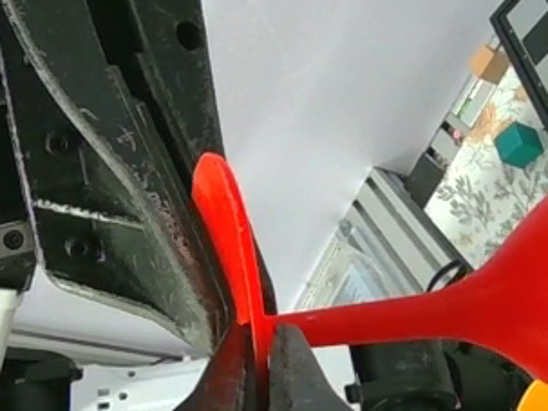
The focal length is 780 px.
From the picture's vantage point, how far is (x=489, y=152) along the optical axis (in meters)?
0.693

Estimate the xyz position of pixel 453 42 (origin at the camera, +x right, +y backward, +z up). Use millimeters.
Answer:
(180, -795, 163)

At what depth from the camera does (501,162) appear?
677 millimetres

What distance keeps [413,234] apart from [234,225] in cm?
61.9

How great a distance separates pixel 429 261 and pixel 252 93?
23.4cm

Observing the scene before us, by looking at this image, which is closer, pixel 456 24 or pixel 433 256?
pixel 433 256

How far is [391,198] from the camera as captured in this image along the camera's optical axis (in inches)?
31.63

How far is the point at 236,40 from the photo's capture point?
0.731 m

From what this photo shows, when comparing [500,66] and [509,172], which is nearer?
[509,172]

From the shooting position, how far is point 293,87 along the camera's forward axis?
0.774 meters

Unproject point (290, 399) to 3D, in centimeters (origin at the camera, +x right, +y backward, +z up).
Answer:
(0.2, -10.1, -2.5)

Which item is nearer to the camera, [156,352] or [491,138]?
[491,138]

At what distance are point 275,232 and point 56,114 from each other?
2.183 ft

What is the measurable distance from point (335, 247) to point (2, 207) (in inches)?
26.39

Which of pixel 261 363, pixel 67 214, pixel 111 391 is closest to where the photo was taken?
pixel 261 363

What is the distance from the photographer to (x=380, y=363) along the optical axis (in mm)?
525

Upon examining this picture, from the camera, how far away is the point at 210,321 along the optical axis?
0.538 ft

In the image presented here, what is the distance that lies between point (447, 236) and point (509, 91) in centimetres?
13.8

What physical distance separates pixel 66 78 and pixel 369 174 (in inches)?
26.70

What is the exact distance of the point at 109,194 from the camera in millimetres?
195

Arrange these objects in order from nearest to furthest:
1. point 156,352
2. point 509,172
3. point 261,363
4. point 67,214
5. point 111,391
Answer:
point 261,363 < point 67,214 < point 111,391 < point 509,172 < point 156,352

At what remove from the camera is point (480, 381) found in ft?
1.869

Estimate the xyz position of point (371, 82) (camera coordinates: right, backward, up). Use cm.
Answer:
(9.8, -79.3, 12.3)
